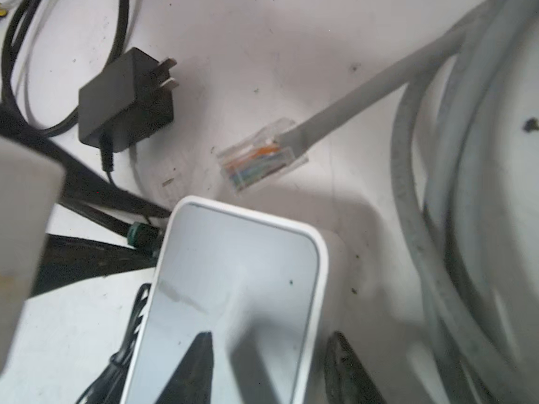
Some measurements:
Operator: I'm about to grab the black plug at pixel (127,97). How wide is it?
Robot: 0.057 m
